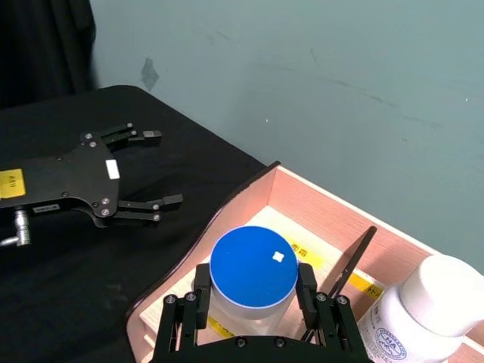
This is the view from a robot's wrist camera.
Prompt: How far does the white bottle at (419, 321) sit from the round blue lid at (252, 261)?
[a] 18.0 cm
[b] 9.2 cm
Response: b

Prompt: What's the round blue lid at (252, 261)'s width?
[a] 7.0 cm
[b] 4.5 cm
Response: b

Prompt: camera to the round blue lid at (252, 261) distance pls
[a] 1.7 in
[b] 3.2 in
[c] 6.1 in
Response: c

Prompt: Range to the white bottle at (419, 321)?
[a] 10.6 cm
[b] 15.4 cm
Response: b

